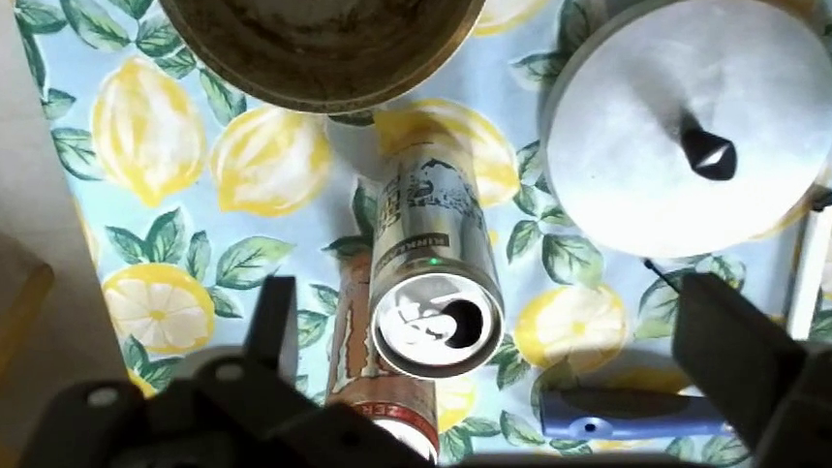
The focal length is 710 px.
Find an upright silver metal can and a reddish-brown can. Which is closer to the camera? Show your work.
Upright silver metal can: pixel (437, 244), depth ~ 29.3 cm
Reddish-brown can: pixel (354, 366), depth ~ 35.0 cm
Depths: 29.3 < 35.0
Answer: upright silver metal can
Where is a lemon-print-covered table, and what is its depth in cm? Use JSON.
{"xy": [264, 158], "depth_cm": 42.7}
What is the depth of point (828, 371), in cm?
11.4
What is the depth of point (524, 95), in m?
0.400
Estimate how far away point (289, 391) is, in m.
0.109
